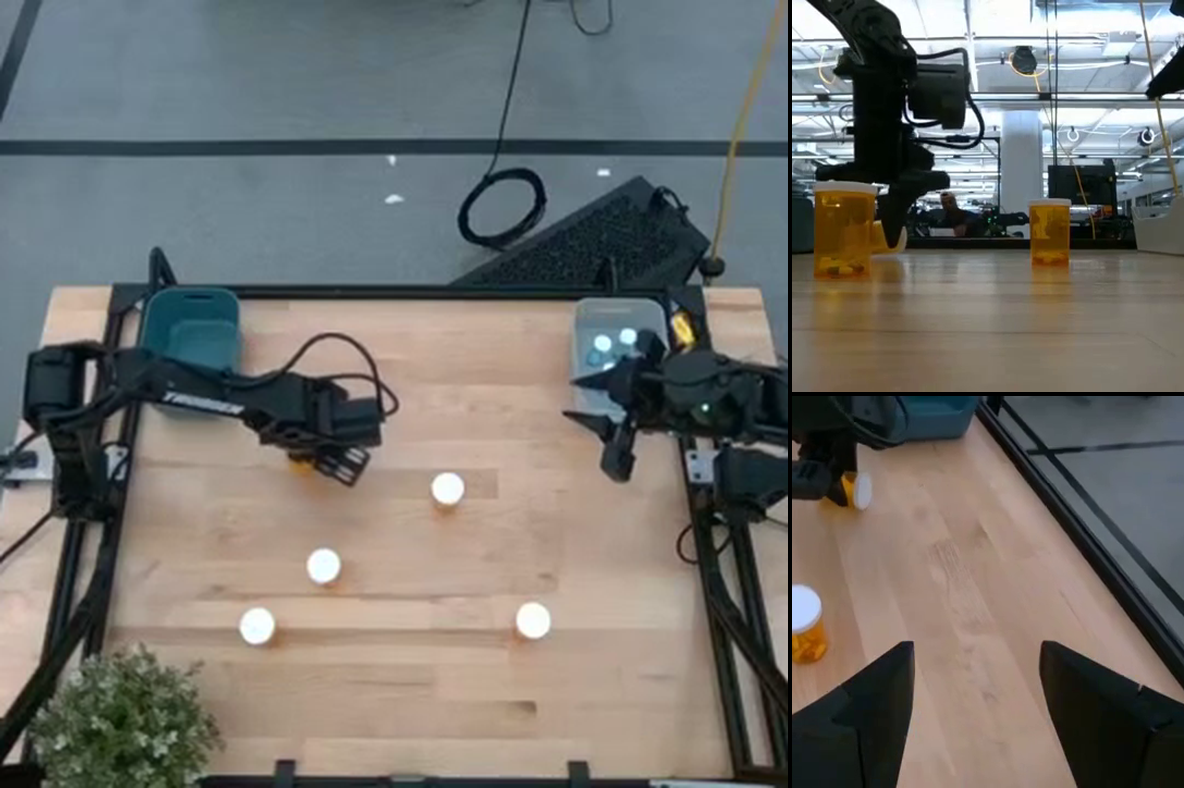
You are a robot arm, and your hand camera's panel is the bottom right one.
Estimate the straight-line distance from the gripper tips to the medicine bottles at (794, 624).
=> About 208 mm straight-line.
